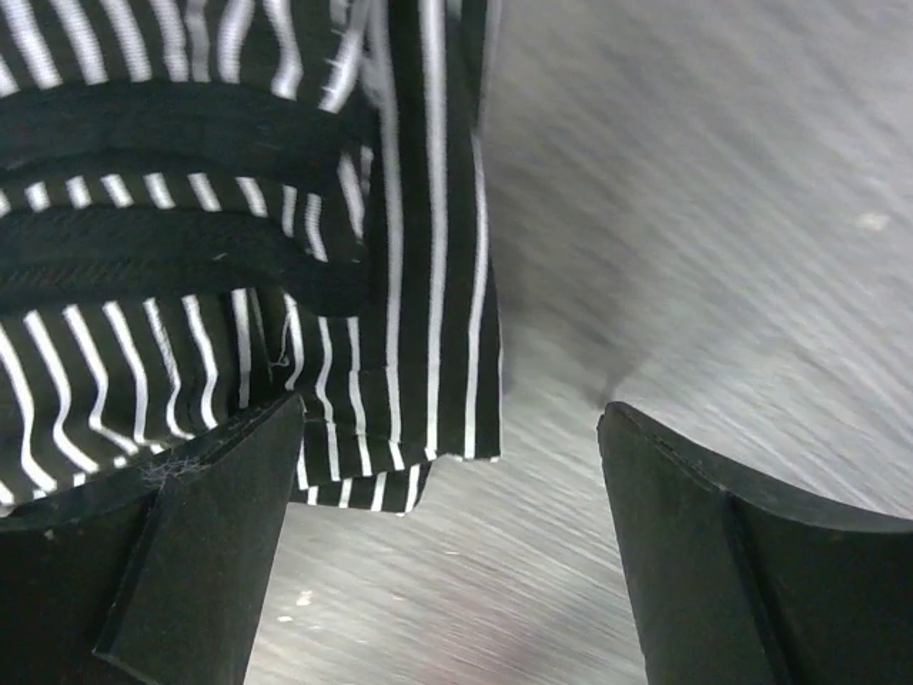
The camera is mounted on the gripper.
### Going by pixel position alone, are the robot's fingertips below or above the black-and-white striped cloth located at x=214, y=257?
below

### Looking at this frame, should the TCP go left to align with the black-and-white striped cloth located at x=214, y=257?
yep

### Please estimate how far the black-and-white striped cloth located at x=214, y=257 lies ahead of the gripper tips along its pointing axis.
approximately 0.9 cm

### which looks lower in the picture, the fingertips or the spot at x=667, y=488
the spot at x=667, y=488

